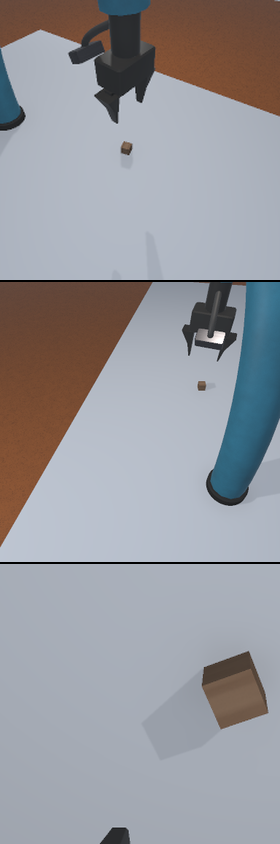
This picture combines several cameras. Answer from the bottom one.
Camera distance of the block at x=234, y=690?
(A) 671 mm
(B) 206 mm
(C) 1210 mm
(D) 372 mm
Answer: B
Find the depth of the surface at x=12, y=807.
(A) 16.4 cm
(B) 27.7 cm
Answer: B
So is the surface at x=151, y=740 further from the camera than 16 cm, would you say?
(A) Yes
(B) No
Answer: A
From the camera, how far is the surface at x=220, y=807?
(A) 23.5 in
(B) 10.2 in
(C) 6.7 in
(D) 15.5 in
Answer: B
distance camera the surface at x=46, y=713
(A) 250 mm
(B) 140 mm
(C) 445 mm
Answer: A
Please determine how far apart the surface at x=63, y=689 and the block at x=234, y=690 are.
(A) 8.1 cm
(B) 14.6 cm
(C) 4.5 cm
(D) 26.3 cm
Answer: A
